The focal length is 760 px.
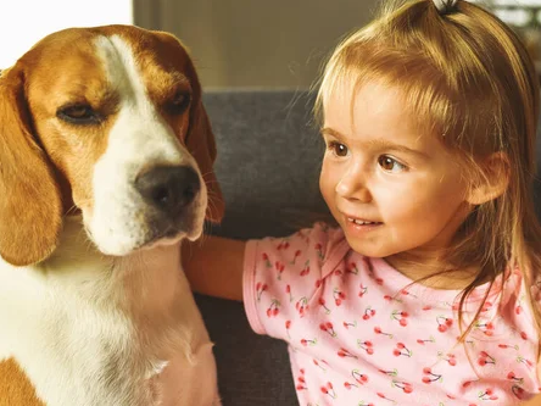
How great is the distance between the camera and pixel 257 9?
4164mm

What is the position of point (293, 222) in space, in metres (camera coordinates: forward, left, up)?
(1.53, -0.05, -0.04)

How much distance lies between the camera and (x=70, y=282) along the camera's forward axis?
45.3 inches

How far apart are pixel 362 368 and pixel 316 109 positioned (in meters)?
0.50

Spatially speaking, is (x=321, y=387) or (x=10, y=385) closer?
(x=10, y=385)

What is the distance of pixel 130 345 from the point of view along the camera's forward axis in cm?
113

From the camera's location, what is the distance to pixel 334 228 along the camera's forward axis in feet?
4.80

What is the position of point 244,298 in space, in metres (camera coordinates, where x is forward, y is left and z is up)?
(1.38, 0.05, -0.17)

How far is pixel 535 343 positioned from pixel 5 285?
84 centimetres

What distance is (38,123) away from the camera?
3.73ft

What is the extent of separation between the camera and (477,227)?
1.34 metres

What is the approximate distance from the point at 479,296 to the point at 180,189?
544mm

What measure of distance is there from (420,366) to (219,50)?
123 inches

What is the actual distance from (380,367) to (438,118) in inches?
17.0

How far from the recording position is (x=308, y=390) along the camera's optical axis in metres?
1.40

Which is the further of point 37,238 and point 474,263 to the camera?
point 474,263

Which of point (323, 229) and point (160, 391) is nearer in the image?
point (160, 391)

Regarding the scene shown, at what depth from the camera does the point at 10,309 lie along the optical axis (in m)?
1.15

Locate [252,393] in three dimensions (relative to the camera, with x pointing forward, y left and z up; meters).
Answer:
(1.46, 0.03, -0.36)

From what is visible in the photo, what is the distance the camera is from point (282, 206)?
153 cm

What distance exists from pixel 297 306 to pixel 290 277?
56mm
